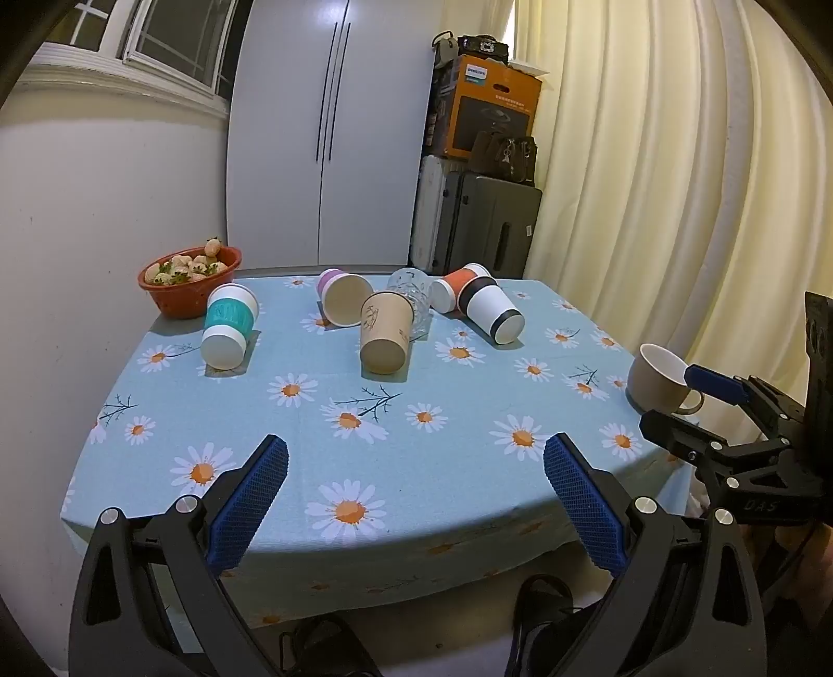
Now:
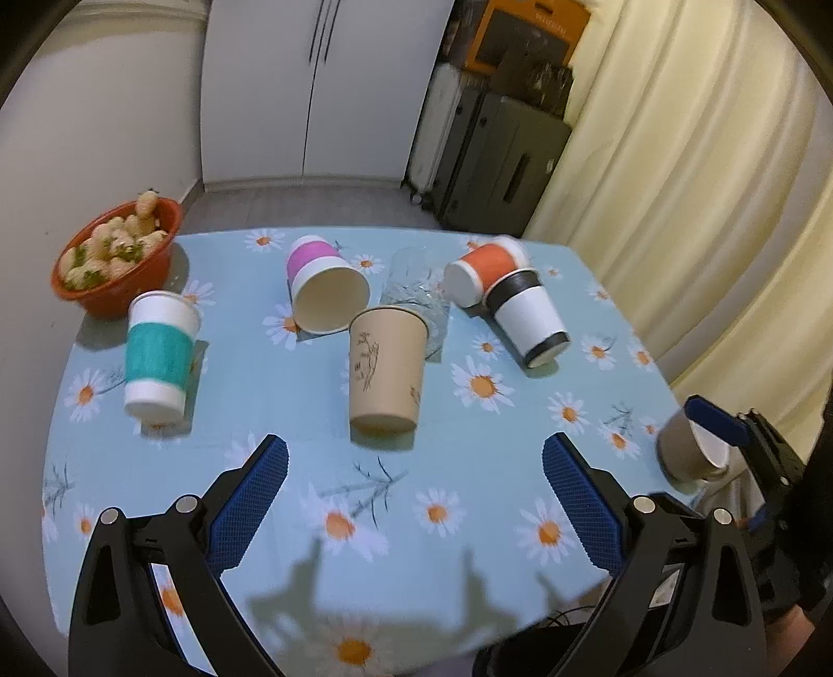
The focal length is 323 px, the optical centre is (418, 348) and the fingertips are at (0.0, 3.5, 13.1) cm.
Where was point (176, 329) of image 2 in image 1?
[245, 305]
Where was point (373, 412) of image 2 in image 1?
[375, 339]
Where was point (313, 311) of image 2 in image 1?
[336, 308]
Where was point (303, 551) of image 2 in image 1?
[320, 435]
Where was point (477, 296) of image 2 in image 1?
[452, 301]
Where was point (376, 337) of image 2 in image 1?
[377, 306]
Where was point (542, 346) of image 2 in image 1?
[500, 319]
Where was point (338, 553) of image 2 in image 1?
[347, 437]
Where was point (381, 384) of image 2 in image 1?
[380, 327]
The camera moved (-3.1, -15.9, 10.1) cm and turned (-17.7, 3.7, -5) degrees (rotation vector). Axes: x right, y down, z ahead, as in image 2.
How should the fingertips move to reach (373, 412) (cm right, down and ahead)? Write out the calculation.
Same point in image 1: (375, 339)
Lens distortion: small
Corrected for the turn = (375, 339) rotated by (17.7, -3.7, 5) degrees = (356, 229)
Parallax in y = 229 - 412 = -183 px
Pixels from centre = 229 - 348 = -119 px
Depth = (focal length * move down - pixels from centre * move ahead) / parallax = (323 * (-15.9) - (-119) * 10.1) / (-183) = (-5135.7 - (-1201.9)) / (-183) = -3933.8 / (-183) = 21.5 cm
Right of the camera = (x - centre x) * depth / focal length = (373 - 418) * 21.5 / 323 = -3.0 cm
Down from the camera = (y - centre y) * depth / focal length = (412 - 348) * 21.5 / 323 = 4.3 cm
Offset = (right, down, depth) - fingertips = (-3.0, 4.3, 21.5) - (0.0, 3.5, 13.1) = (-3.0, 0.8, 8.4) cm
Between the fingers? no
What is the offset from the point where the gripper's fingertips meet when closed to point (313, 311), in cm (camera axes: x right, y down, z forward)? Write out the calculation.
Same point in image 1: (336, 308)
Lens distortion: small
Corrected for the turn = (336, 308) rotated by (17.7, -3.7, 5) degrees = (313, 188)
Parallax in y = 188 - 311 = -123 px
Pixels from centre = 188 - 348 = -160 px
Depth = (focal length * move down - pixels from centre * move ahead) / parallax = (323 * (-15.9) - (-160) * 10.1) / (-123) = (-5135.7 - (-1616)) / (-123) = -3519.7 / (-123) = 28.6 cm
Right of the camera ≈ -9.7 cm
Down from the camera ≈ -3.5 cm
Offset = (right, down, depth) - fingertips = (-9.7, -3.5, 28.6) - (0.0, 3.5, 13.1) = (-9.7, -7.0, 15.5) cm
Between the fingers? no
